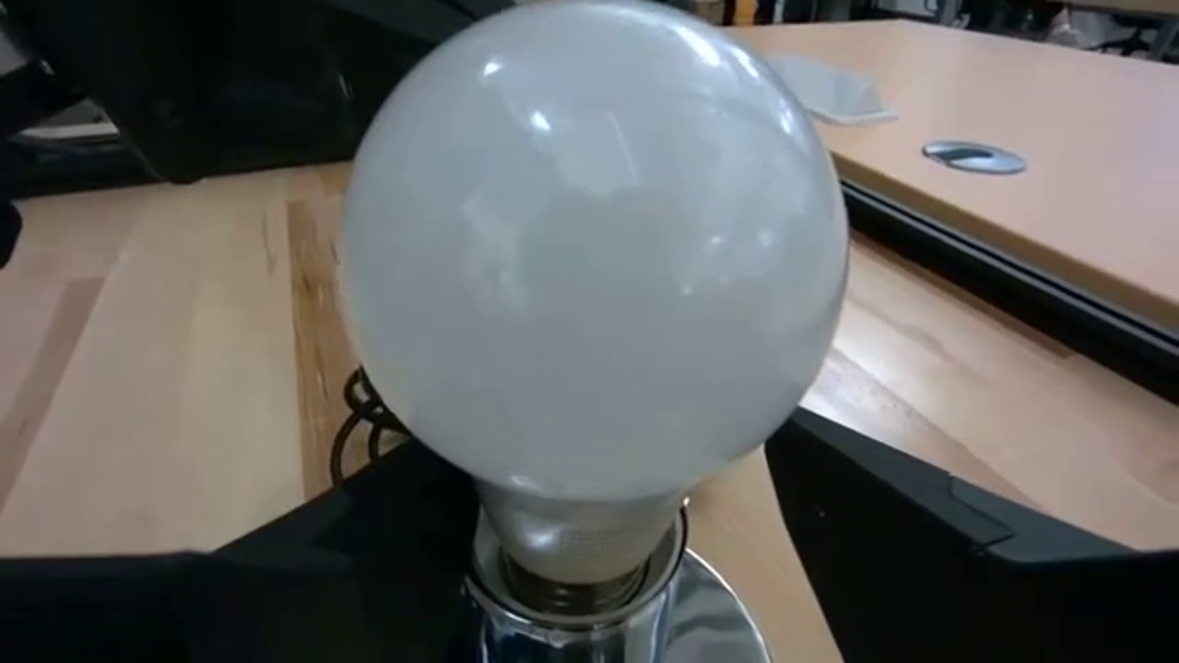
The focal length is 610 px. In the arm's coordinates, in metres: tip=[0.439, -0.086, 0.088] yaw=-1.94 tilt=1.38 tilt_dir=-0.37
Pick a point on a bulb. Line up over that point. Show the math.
Bulb: at (595, 221)
Going straight down, the gripper lands: below the picture
Error right in the picture ≈ -0.011 m
Error up in the picture ≈ -0.028 m (measured in the arm's xy plane; from this camera angle, the point appears above the landing spot)
Picture right, in the arm's axes = (cos(yaw), sin(yaw)) = (cos(-1.94), sin(-1.94)) = (-0.361, -0.933)
Picture up, in the arm's axes = (-sin(yaw), cos(yaw)) = (0.933, -0.361)
Move = error right · picture right + error up · picture up = -0.011 · (-0.361, -0.933) + (-0.028) · (0.933, -0.361) = (-0.022, 0.020) m
Goal = tip + move = (0.439, -0.086) + (-0.022, 0.020) = (0.417, -0.066) m
Length of the move = √((-0.022)² + 0.020²) = 0.030 m
Lined up to begin with (within 0.02 m)? 0.030 ≥ 0.02, so no
